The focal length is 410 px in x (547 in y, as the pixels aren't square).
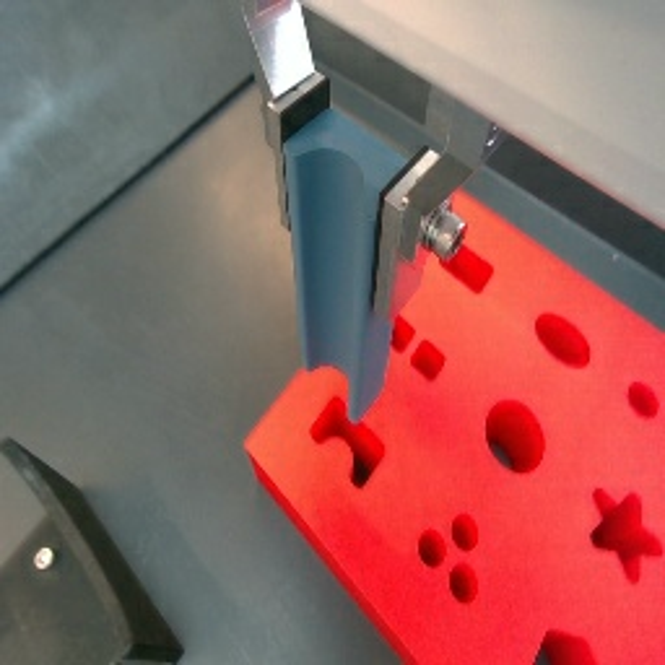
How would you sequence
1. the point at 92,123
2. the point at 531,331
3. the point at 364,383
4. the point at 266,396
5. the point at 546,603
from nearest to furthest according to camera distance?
the point at 364,383 → the point at 546,603 → the point at 531,331 → the point at 266,396 → the point at 92,123

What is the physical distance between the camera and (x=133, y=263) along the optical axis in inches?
14.52

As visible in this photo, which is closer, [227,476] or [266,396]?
[227,476]

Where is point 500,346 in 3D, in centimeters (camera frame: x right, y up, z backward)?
(11.7, -0.7, -26.9)

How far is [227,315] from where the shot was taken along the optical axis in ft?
1.126

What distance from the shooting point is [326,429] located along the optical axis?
26.6 centimetres

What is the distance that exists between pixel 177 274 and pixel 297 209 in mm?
252

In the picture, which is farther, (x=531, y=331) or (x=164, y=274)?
(x=164, y=274)

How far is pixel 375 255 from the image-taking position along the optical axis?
0.127 m

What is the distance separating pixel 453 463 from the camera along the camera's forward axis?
0.779ft

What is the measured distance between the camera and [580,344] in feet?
0.901

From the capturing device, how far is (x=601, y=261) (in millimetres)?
359

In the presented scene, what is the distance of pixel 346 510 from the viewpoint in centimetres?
22.8

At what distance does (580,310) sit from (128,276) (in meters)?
0.365

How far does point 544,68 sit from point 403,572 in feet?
0.645

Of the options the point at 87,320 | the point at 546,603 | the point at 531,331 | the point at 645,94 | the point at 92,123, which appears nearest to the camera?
the point at 645,94

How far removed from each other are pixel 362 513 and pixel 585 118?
0.194m

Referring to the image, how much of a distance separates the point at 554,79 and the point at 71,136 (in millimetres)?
435

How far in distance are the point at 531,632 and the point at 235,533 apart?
17.9 cm

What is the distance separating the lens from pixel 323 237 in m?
0.149

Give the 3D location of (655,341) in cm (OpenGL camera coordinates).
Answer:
(22.1, -0.5, -26.8)

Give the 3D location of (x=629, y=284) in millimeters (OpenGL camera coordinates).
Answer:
(264, 31, -348)
